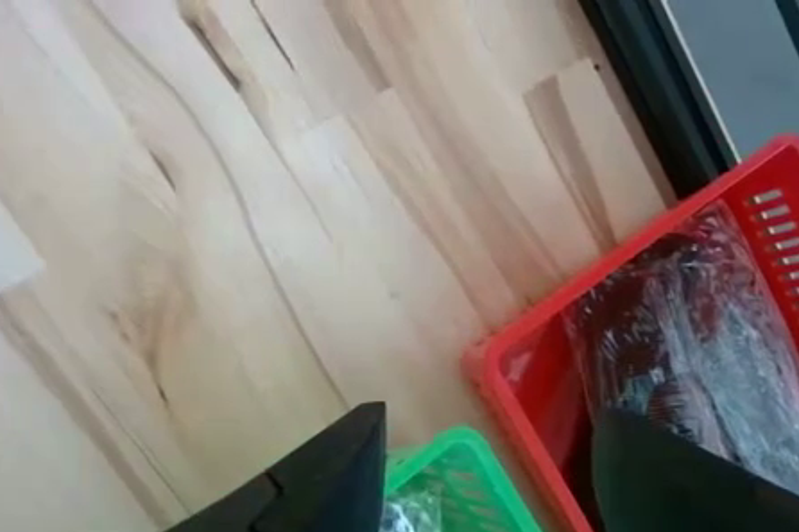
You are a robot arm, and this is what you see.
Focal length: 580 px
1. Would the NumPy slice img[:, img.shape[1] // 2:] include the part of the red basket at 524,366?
yes
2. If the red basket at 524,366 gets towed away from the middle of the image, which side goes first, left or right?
right
